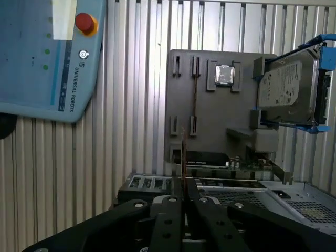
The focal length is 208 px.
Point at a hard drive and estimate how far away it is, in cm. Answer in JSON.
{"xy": [286, 92], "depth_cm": 29.9}
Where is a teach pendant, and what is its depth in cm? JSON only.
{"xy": [46, 63], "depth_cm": 36.5}
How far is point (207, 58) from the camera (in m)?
0.385
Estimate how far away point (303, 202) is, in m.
0.348
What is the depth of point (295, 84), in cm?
27.9
